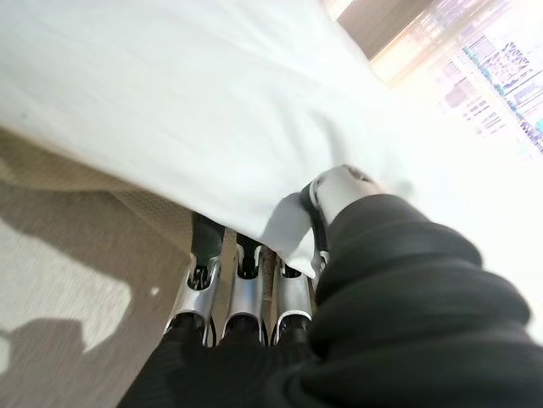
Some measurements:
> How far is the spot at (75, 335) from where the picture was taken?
Roughly 158 mm
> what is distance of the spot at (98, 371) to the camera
Roughly 157 mm
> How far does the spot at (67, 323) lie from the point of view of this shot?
Roughly 159 mm
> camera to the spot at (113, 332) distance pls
Roughly 162 mm
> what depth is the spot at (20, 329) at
Roughly 153 mm
